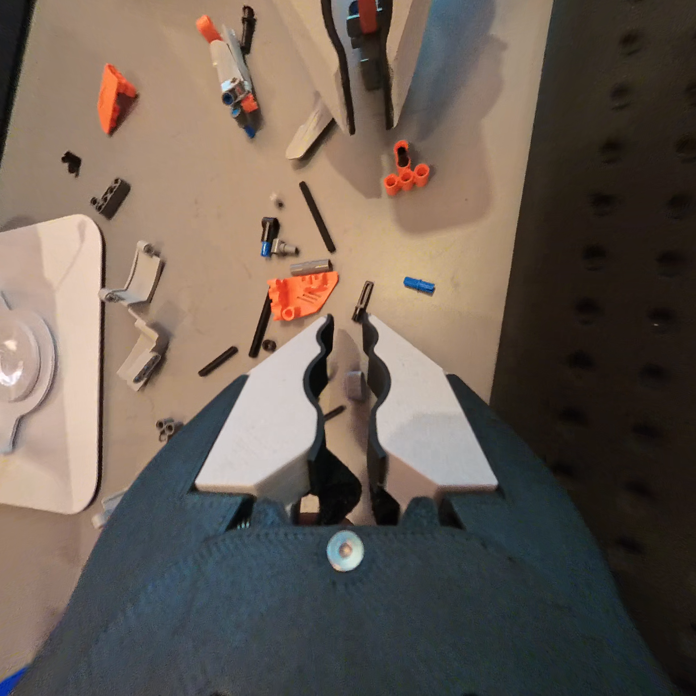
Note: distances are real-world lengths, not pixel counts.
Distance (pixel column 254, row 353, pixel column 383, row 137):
5.7 in
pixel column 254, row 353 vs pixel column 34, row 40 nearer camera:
pixel column 254, row 353
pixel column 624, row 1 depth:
4.6 in
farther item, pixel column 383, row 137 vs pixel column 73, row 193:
pixel column 73, row 193
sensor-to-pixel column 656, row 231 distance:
4.3 in
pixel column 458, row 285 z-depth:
5.9 in
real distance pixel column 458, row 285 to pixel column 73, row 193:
11.9 in
